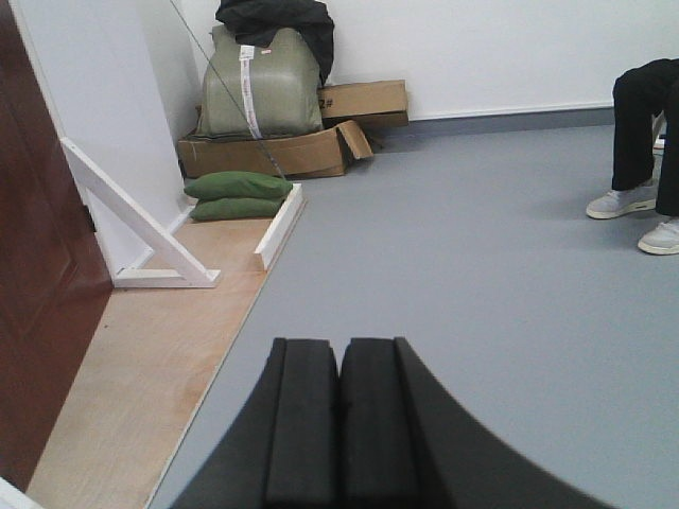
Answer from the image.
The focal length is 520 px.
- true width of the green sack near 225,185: 0.1 m.
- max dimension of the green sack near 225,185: 0.5 m.
